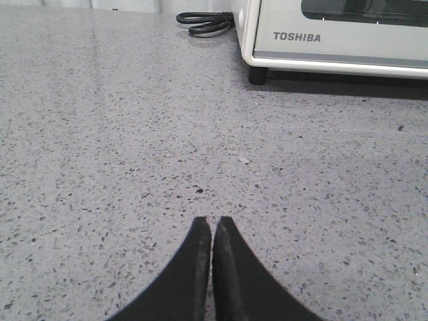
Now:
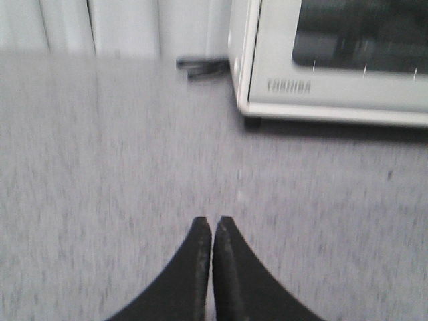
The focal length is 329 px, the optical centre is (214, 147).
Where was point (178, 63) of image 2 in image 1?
[180, 15]
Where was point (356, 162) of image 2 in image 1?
[366, 116]
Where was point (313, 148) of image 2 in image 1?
[321, 101]
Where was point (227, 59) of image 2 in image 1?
[231, 12]
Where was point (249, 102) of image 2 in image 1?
[254, 53]
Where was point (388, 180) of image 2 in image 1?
[399, 133]
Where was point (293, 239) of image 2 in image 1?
[299, 188]
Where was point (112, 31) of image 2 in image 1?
out of view
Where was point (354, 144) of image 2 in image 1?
[364, 97]
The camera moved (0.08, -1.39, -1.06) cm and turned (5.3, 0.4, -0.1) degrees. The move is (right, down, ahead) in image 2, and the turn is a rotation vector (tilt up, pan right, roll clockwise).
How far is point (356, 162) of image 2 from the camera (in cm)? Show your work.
Match in image 1: (366, 116)
Lens distortion: small
Corrected for the turn = (366, 116) rotated by (-5.3, -0.4, 0.1) degrees = (363, 147)
Parallax in y = 147 - 162 = -15 px
Pixels from centre = 147 - 147 = 0 px
Depth = (focal length * move down - pixels from centre * move ahead) / parallax = (329 * (-1.39) - 0 * (-1.06)) / (-15) = (-457.31 - 0) / (-15) = -457.31 / (-15) = 30.5 cm
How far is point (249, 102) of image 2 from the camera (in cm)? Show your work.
Match in image 1: (254, 53)
Lens distortion: small
Corrected for the turn = (254, 53) rotated by (-5.3, -0.4, 0.1) degrees = (251, 85)
Parallax in y = 85 - 102 = -17 px
Pixels from centre = 85 - 147 = -62 px
Depth = (focal length * move down - pixels from centre * move ahead) / parallax = (329 * (-1.39) - (-62) * (-1.06)) / (-17) = (-457.31 - 65.72) / (-17) = -523.03 / (-17) = 30.8 cm
